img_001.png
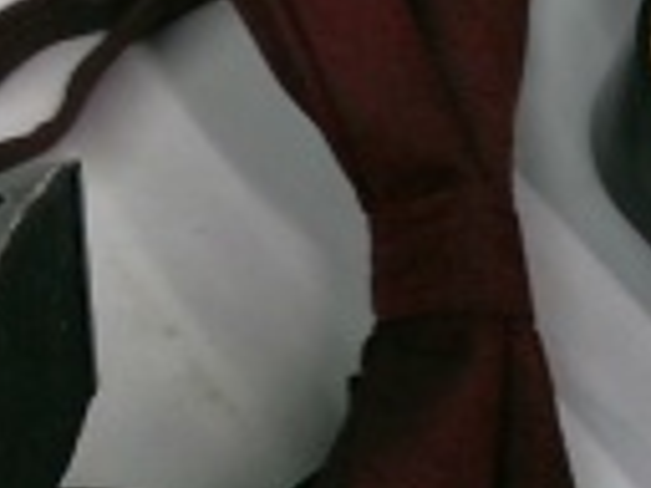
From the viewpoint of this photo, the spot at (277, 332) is 15.2 cm away.
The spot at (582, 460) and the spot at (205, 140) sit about 6.9 cm from each other.
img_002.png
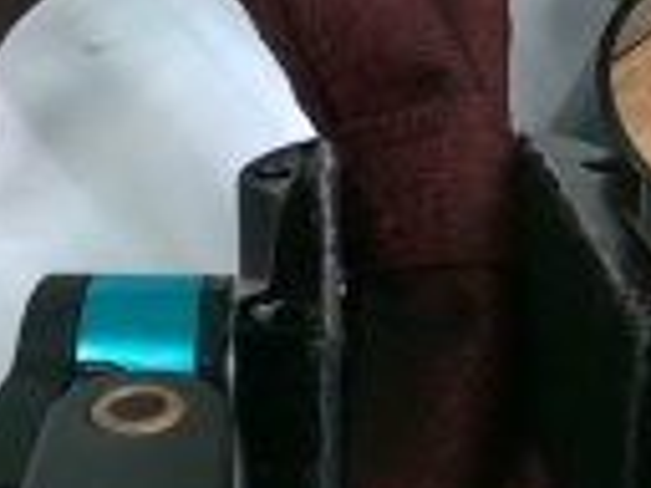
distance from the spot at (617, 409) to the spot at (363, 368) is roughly 2.2 cm
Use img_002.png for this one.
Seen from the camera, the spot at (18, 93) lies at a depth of 16.0 cm.
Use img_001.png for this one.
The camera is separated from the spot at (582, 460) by 14.8 cm.
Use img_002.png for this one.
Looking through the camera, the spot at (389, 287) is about 9.3 cm away.
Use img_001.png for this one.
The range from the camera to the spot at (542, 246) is 15.7 cm.
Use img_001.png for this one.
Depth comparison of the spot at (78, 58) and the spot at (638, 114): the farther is the spot at (78, 58).
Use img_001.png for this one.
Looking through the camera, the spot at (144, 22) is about 15.8 cm away.
